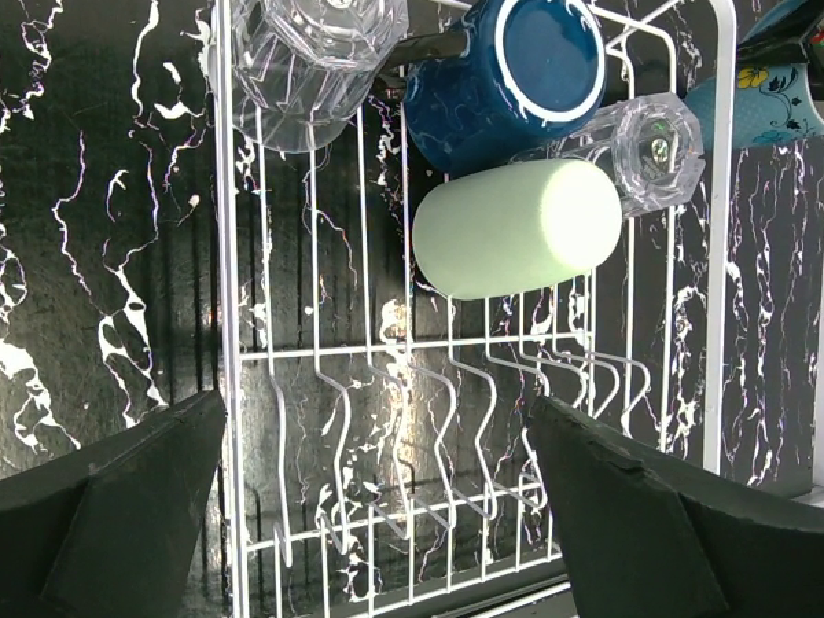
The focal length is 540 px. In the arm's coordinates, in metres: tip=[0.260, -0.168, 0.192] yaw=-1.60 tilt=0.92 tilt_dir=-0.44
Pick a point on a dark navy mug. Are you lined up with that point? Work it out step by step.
Dark navy mug: pixel (523, 85)
Spot straight below the gripper: (238, 354)
Error right in the picture ~ 0.117 m
Error up in the picture ~ 0.139 m
Picture right, in the arm's axes = (cos(yaw), sin(yaw)) = (cos(-1.60), sin(-1.60)) = (-0.029, -1.000)
Picture up, in the arm's axes = (-sin(yaw), cos(yaw)) = (1.000, -0.029)
Move = error right * picture right + error up * picture up = 0.117 * (-0.029, -1.000) + 0.139 * (1.000, -0.029) = (0.136, -0.121) m
New position = tip + move = (0.260, -0.168) + (0.136, -0.121) = (0.396, -0.289) m
Distance to move = sqrt(0.136**2 + (-0.121)**2) = 0.182 m
Lined up (within 0.02 m)? 0.182 >= 0.02, so no
